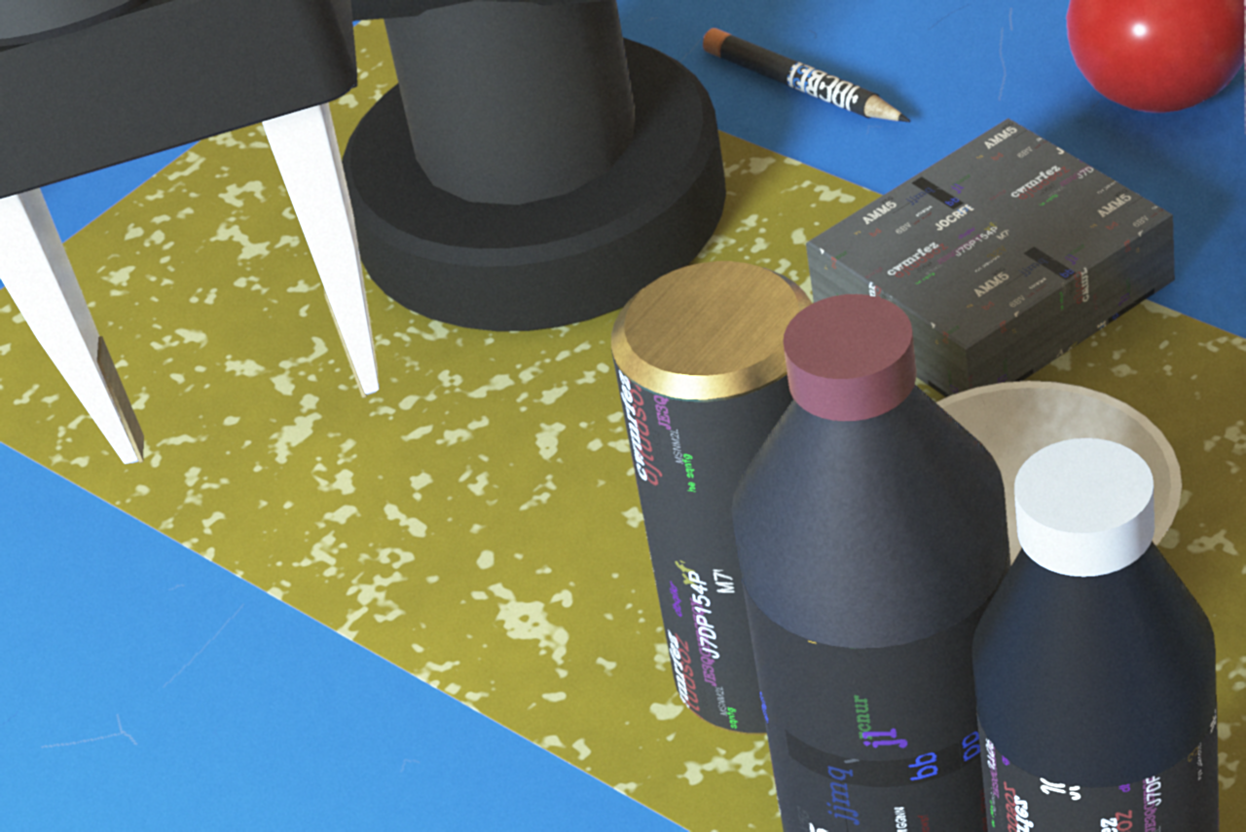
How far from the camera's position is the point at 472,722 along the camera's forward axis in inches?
34.63

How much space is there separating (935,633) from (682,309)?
11.3 centimetres

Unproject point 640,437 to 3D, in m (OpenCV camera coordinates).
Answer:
(0.004, 0.006, 0.795)

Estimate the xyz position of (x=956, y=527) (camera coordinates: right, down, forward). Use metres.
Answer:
(0.079, 0.026, 0.727)

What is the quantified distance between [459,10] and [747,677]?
0.240 m

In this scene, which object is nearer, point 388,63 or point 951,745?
point 951,745

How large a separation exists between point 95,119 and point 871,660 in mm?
250

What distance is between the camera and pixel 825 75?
107.1 cm

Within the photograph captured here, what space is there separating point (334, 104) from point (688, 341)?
1.199ft

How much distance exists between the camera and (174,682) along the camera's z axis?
2.980ft

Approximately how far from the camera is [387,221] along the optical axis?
100.0 centimetres

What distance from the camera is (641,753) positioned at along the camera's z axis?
0.861 m

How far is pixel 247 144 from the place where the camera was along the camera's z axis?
3.618 ft

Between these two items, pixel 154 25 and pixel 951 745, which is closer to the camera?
pixel 154 25

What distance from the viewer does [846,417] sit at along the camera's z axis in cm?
71.1

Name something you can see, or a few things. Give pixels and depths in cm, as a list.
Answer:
- pen [799, 76]: 107.4 cm

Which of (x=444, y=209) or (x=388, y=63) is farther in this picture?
(x=388, y=63)

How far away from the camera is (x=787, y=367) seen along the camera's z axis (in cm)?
71.6
